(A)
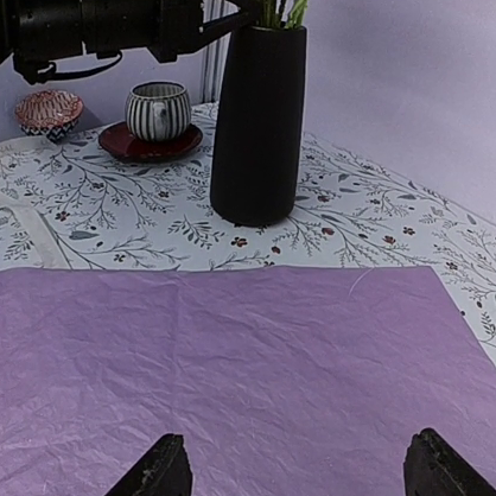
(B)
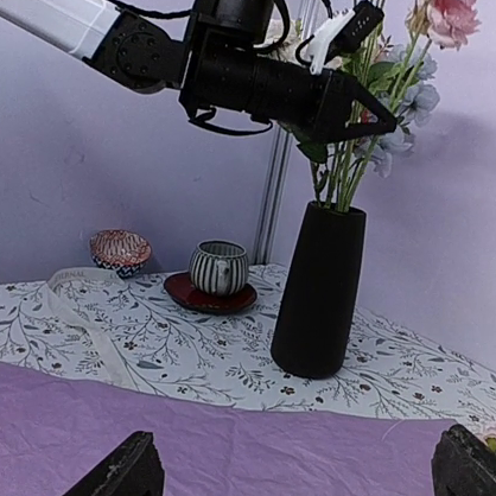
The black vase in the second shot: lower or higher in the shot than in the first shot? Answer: Lower
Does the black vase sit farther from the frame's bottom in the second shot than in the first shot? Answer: No
